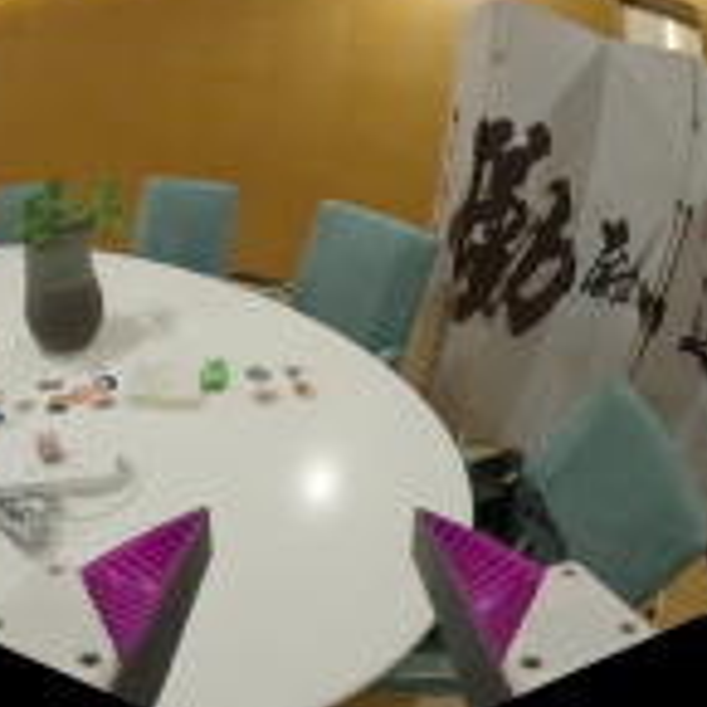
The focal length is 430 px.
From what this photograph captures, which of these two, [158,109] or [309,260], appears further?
[158,109]

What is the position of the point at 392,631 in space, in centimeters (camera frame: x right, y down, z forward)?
(5.8, 36.0, 46.8)

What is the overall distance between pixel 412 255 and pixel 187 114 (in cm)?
218.6

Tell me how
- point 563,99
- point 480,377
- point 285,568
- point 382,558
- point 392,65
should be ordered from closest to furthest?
point 285,568 < point 382,558 < point 563,99 < point 480,377 < point 392,65

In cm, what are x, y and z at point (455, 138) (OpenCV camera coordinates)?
(39.6, -79.7, 142.2)

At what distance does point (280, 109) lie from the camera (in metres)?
2.402

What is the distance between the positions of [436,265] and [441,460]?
1.043 meters

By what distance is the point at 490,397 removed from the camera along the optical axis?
5.659ft

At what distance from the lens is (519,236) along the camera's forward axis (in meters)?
1.365

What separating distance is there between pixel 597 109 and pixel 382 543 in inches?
57.18

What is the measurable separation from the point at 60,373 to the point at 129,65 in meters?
2.679

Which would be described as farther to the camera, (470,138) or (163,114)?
(163,114)

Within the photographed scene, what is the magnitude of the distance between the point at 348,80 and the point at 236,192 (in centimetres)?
128.0

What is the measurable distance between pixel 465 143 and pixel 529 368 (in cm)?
91.4

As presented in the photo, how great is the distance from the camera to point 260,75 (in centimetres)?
229.4

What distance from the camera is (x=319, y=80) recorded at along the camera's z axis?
2.258 m

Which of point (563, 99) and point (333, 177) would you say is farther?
point (333, 177)

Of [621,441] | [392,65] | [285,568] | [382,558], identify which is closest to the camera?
[285,568]

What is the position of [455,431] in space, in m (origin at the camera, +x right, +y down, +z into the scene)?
(0.450, 0.337, 1.810)

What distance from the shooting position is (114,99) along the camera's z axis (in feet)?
7.492

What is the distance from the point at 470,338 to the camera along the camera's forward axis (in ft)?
5.195

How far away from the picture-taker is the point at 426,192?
244.9 cm

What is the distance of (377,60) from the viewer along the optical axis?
2113 mm
